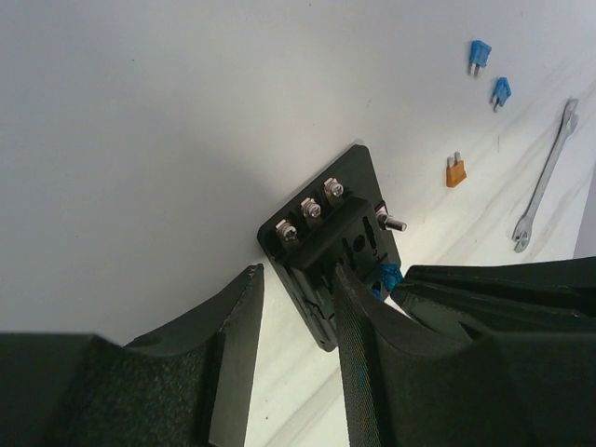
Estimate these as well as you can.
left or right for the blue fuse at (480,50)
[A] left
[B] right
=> B
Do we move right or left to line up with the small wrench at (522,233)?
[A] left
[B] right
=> B
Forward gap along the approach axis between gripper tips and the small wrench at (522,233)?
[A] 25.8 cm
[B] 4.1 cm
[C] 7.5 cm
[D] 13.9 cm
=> D
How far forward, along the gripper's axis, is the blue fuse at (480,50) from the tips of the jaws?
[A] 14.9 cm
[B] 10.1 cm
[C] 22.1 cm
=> A
